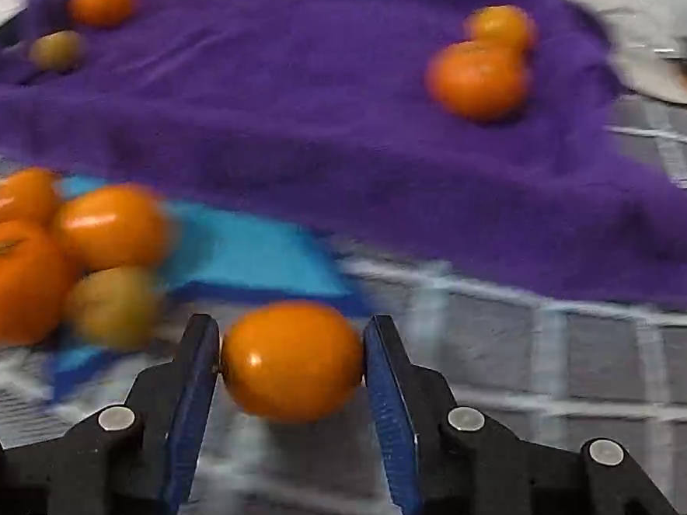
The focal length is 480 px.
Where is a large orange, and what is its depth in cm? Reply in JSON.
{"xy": [291, 360], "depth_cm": 10.2}
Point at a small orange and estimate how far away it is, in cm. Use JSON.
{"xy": [477, 83], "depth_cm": 19.2}
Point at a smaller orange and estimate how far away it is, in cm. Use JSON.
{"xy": [102, 2], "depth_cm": 27.2}
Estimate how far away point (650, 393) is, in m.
0.12
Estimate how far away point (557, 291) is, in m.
0.15
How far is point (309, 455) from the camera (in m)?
0.12
